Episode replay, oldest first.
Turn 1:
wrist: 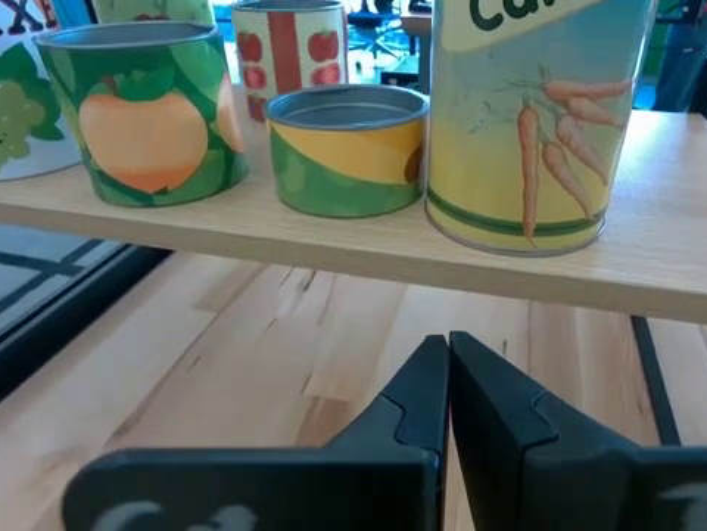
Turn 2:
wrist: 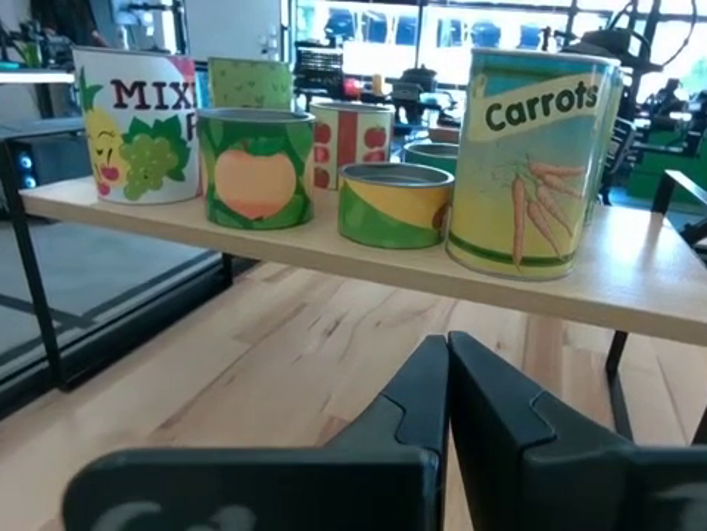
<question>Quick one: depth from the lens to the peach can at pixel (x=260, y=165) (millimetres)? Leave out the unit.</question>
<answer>247</answer>
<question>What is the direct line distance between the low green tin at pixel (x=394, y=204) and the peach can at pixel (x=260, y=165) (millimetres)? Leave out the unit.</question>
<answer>71</answer>
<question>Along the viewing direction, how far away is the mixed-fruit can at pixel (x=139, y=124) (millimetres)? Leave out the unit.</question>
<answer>275</answer>
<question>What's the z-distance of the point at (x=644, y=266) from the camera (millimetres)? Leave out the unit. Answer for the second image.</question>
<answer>235</answer>
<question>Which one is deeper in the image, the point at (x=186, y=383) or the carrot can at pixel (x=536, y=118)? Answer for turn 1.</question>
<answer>point at (x=186, y=383)</answer>
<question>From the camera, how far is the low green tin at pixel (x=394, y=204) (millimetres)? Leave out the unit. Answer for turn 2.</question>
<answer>233</answer>
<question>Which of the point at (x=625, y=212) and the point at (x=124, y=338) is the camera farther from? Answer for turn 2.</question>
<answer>point at (x=124, y=338)</answer>
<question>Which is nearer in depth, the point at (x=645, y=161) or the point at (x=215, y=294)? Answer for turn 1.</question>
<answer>point at (x=645, y=161)</answer>
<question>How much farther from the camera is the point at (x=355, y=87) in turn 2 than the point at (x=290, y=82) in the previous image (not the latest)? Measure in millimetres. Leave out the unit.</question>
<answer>3314</answer>
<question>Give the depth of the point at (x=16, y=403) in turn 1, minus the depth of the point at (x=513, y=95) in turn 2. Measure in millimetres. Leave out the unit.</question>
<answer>114</answer>
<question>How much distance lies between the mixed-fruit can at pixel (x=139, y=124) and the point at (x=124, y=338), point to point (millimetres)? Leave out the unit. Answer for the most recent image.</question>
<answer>197</answer>
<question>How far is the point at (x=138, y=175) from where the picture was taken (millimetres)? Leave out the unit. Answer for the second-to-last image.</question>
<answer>181</answer>
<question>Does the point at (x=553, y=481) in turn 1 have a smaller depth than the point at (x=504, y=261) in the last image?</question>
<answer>Yes</answer>
